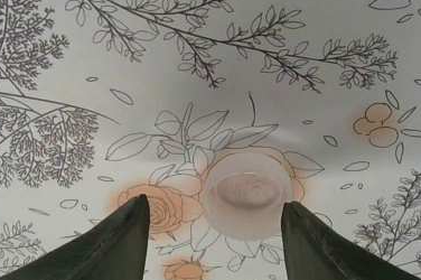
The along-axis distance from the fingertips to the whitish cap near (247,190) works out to 15 mm.
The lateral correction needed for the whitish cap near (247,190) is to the right.
